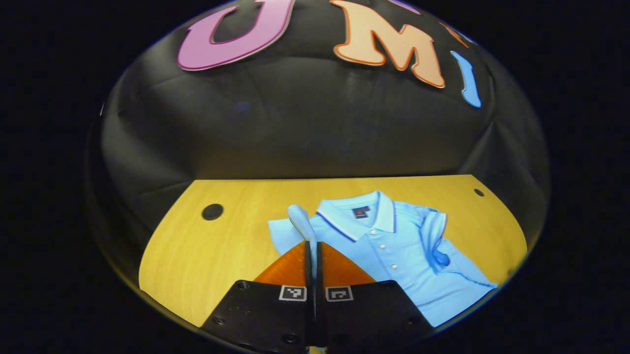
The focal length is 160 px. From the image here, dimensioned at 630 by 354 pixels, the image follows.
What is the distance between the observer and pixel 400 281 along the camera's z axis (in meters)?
0.16

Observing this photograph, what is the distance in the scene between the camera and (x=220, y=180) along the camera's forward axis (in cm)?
38.5

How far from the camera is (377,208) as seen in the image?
1.017ft

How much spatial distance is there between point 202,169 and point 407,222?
522 millimetres

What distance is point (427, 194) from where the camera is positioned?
1.166 feet

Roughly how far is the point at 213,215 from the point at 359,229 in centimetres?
29.3

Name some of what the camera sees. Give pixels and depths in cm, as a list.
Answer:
- shirt [393,255]: 20.9 cm
- table [197,255]: 18.6 cm
- sleeve [301,221]: 16.3 cm

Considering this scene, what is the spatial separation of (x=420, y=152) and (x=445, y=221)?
0.24 meters

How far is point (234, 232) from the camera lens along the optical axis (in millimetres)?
247

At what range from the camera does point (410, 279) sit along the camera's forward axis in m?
0.16

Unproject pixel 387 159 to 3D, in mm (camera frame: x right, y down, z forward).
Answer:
(191, -65, 383)

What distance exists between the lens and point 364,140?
345 mm

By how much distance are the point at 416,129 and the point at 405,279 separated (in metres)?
0.38

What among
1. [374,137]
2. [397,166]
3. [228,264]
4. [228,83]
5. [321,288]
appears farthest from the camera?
[397,166]

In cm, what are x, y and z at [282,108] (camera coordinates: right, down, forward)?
(-6.6, -16.7, 28.5)

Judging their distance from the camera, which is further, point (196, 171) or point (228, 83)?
point (196, 171)

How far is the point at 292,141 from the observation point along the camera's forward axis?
1.095ft

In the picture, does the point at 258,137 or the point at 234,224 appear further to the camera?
the point at 258,137
